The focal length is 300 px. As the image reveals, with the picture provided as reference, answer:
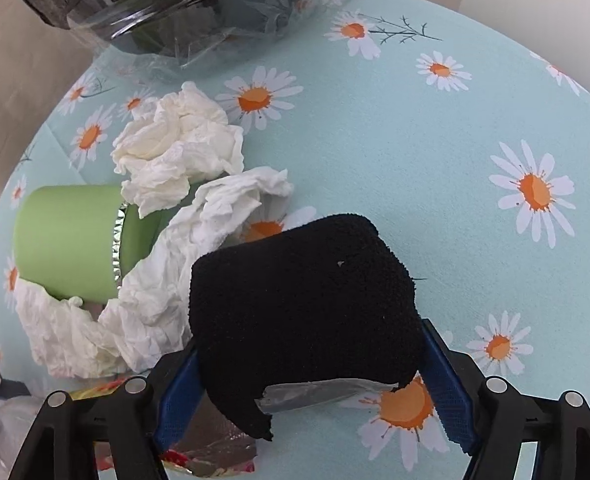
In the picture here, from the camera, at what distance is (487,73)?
0.160 m

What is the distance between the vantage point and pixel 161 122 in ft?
0.460

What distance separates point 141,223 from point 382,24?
225 mm

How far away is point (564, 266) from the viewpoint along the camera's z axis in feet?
0.383

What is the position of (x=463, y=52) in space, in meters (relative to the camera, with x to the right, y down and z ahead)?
(0.124, -0.143, 0.169)

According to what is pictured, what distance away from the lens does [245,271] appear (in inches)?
4.02

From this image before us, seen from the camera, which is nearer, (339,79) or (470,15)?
(339,79)

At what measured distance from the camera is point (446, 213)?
139mm

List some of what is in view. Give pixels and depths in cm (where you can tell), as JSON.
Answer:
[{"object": "silver foil wrapper", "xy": [313, 394], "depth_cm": 10.0}, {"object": "green cup", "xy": [68, 244], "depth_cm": 12.4}, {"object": "black cloth", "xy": [303, 293], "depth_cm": 9.4}, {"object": "white chair", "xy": [573, 28]}]

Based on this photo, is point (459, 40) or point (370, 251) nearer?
point (370, 251)

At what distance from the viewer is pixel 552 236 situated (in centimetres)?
12.3

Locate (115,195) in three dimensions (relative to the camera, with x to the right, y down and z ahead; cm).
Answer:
(-9.6, -2.4, 13.9)

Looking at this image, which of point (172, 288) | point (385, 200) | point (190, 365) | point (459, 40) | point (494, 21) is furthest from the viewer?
point (494, 21)

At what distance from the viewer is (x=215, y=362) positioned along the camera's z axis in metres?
0.092

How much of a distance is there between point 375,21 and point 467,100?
105mm

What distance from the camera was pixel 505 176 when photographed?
13.8cm

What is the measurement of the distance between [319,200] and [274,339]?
0.274 feet

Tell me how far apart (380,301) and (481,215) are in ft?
0.289
